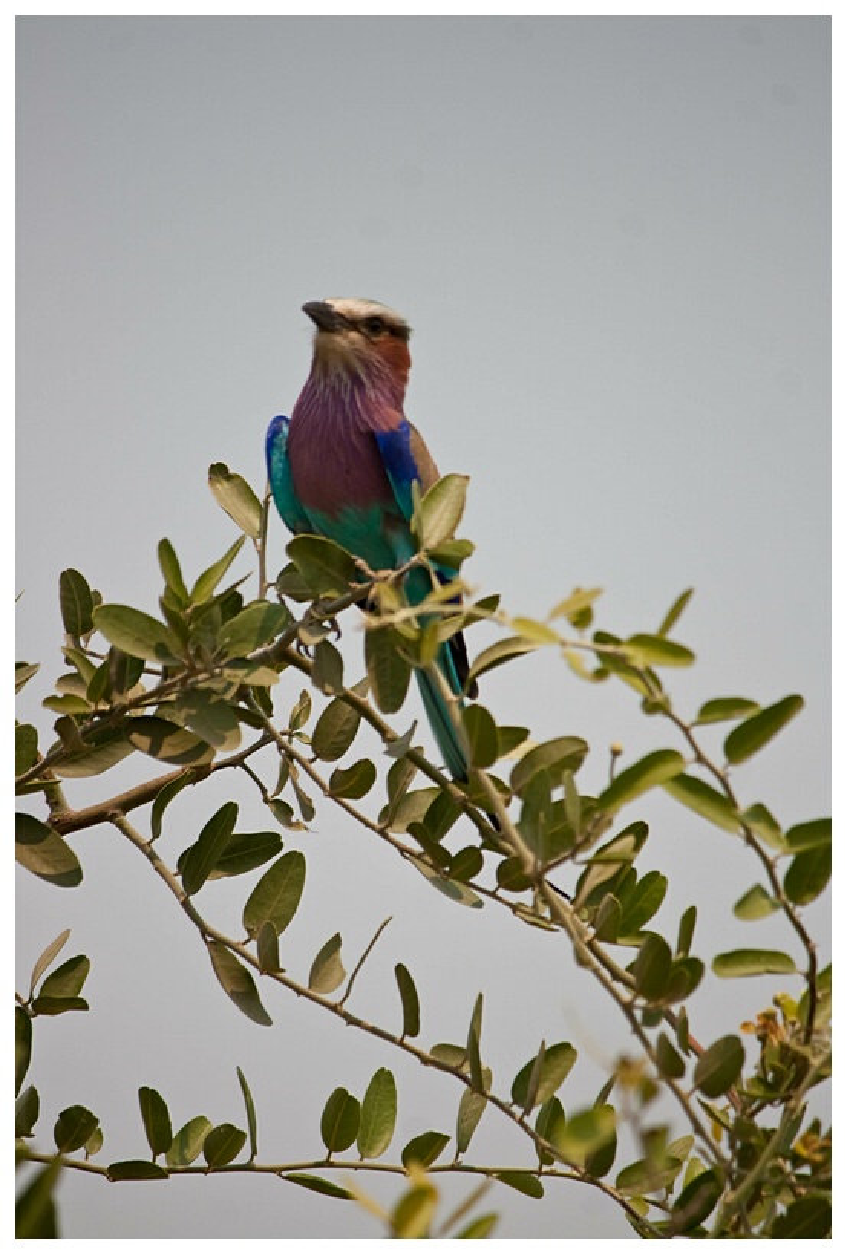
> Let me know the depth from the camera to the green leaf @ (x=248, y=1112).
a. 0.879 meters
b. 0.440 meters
a
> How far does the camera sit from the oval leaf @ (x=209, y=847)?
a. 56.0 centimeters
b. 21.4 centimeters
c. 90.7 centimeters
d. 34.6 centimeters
c
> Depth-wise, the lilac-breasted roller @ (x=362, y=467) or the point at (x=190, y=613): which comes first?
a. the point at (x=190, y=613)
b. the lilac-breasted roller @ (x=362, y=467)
a
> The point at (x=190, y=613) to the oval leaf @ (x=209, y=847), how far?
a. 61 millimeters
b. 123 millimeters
b
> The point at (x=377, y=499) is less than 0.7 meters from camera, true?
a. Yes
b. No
b
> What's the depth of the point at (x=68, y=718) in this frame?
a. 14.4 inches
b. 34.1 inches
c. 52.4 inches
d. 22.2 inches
b
